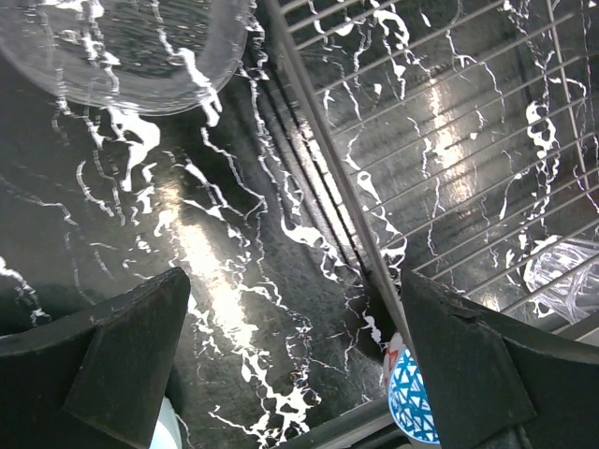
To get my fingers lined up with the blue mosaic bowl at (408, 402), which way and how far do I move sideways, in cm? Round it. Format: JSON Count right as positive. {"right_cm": 8}
